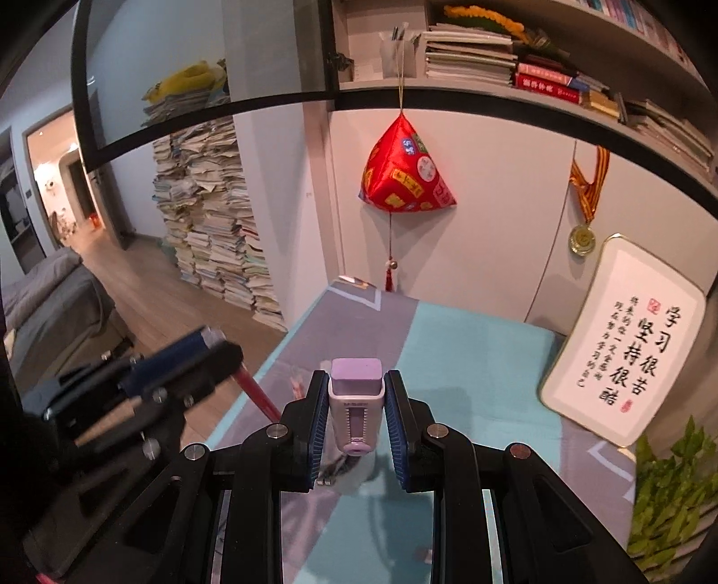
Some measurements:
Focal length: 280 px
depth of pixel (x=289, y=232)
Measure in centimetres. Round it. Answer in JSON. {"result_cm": 71}
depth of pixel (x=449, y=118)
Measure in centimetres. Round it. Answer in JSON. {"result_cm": 41}
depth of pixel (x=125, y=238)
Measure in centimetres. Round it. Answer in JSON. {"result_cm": 242}
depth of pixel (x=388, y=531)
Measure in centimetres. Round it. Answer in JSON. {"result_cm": 21}
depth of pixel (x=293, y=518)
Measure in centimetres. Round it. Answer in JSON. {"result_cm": 23}
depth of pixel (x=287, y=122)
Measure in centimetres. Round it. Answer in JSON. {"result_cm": 49}
